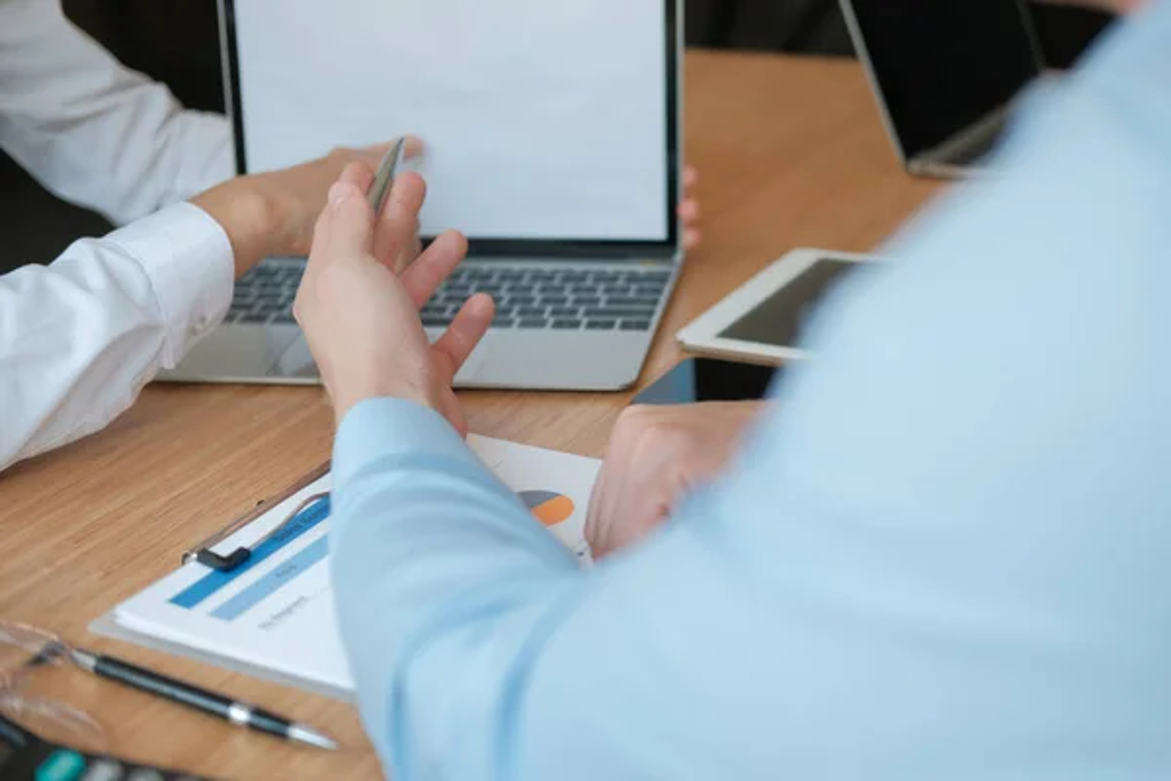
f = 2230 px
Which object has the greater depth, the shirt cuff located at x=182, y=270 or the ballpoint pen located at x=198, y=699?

the shirt cuff

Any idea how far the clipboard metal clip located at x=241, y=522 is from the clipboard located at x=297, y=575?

2.5 in

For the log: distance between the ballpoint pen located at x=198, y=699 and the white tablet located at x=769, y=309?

21.1 in

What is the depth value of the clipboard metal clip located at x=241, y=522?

44.1 in

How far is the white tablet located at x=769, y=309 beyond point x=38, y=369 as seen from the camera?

7.6 in

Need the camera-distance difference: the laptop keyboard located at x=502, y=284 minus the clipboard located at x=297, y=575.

14.3 in

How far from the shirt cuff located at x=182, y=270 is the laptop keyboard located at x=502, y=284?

9.7 in

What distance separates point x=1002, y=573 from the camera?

30.1 in

